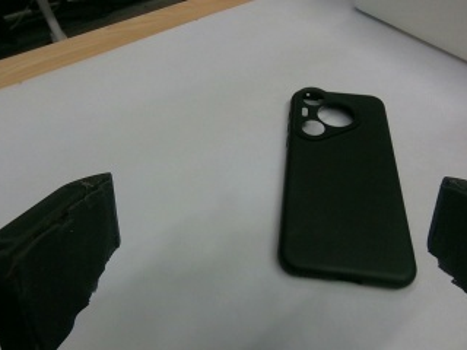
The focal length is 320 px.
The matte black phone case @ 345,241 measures 0.076 meters across.
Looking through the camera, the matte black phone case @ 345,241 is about 0.187 meters away.
